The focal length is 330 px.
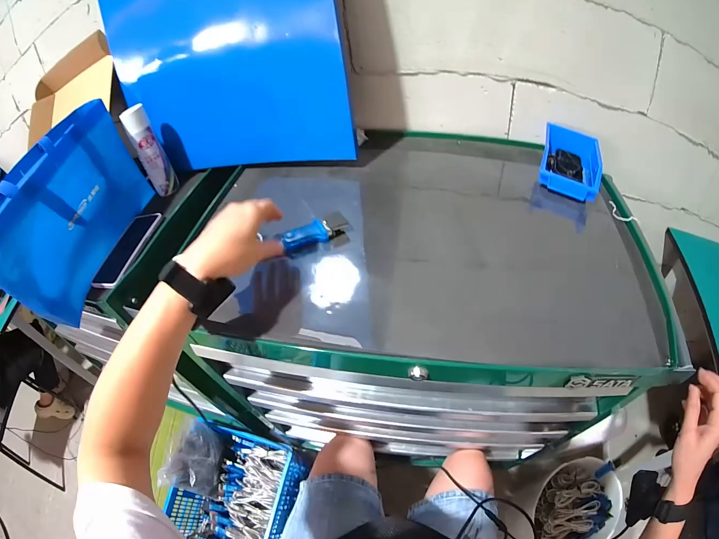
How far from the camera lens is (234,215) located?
1.032ft

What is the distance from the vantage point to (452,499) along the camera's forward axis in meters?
0.484

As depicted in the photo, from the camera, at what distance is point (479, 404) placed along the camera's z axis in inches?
16.40

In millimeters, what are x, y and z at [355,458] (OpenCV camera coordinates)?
(-4, 367, 576)

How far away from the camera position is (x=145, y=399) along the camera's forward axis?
231mm

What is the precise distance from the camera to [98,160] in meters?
0.426

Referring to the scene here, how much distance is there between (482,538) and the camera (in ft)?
1.331

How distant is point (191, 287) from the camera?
0.863 ft

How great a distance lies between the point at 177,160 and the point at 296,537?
0.780m

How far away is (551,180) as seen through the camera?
0.460m

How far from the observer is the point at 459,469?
53.4 cm

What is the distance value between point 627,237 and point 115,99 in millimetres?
956

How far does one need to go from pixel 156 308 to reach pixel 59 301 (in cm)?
33.2

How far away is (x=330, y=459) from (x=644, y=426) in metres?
1.291

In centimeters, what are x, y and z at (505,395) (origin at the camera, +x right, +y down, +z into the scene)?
(20.6, 17.2, 40.8)

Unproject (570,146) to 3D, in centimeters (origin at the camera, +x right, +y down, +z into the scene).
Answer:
(38.9, -23.0, 49.2)
